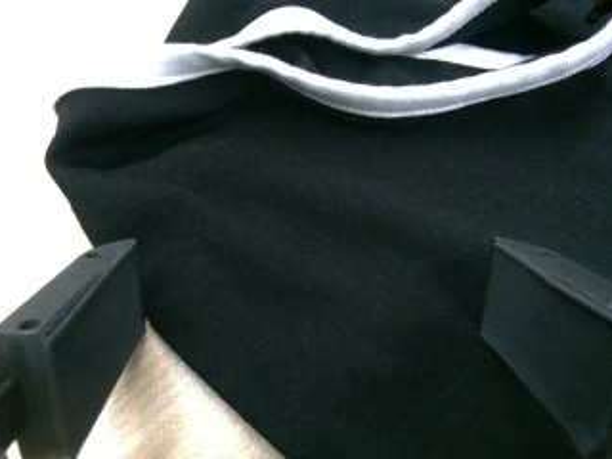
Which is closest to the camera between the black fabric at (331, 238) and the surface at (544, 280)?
Going with the surface at (544, 280).

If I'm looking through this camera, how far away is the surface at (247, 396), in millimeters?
Looks like 87 mm.

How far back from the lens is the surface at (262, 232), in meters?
Estimated at 0.101 m.

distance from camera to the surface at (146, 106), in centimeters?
The surface at (146, 106) sits about 11.5 cm away.

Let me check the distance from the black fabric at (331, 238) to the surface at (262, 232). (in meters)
About 0.017 m apart.

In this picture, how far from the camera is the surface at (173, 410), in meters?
Close to 0.100 m.

